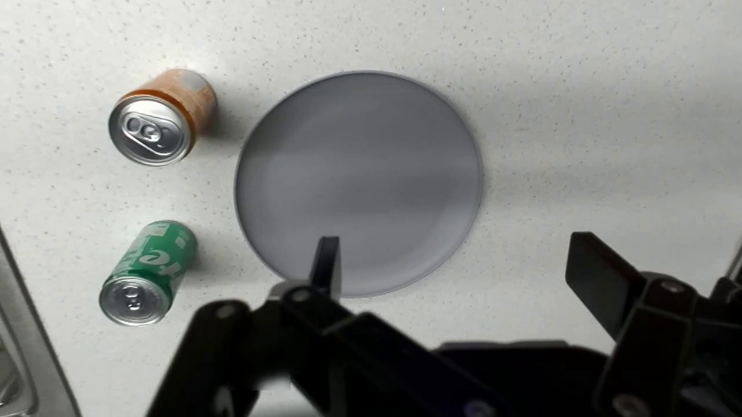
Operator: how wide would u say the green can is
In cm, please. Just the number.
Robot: 5.7
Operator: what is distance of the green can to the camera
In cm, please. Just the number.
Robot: 35.4
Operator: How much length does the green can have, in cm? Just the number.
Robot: 11.1
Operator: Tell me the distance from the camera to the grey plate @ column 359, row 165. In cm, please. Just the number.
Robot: 44.6
